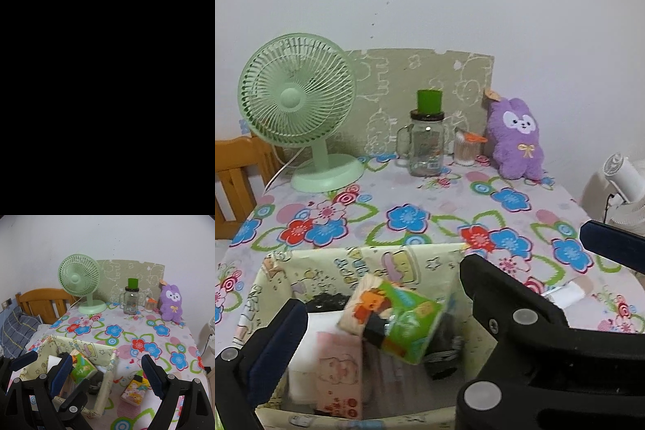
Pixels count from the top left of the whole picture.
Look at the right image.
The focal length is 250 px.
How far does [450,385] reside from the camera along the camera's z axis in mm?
186

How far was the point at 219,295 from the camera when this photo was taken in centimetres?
24.9

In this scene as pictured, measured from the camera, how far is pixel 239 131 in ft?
1.693

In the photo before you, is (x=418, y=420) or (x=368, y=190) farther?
(x=368, y=190)

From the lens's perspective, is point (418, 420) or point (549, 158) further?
point (549, 158)

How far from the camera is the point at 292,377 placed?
15.8 centimetres

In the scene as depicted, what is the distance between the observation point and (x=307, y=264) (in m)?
0.210

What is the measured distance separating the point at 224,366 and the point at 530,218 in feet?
1.538

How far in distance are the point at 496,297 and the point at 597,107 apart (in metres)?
0.853

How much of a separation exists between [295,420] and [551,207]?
52.2 centimetres

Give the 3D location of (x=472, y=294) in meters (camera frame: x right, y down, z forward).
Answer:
(0.018, 0.032, 0.099)

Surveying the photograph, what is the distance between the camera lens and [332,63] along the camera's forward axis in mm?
327

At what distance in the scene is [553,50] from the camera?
526mm

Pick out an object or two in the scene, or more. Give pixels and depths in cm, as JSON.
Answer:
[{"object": "green desk fan", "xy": [300, 108], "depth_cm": 34.2}, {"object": "purple plush bunny", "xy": [516, 137], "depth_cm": 54.5}, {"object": "green tissue pack", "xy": [400, 319], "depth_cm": 17.3}, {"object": "green lid", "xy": [430, 102], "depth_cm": 46.9}, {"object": "pale yellow fabric bin", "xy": [364, 260], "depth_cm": 21.7}, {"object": "pink tissue pack", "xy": [339, 378], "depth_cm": 16.0}]

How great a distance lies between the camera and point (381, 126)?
1.989 ft

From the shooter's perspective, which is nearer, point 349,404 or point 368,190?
point 349,404

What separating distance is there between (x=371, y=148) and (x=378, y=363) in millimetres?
552

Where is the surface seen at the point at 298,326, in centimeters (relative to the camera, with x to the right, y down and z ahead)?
(-5.7, 4.8, 9.1)
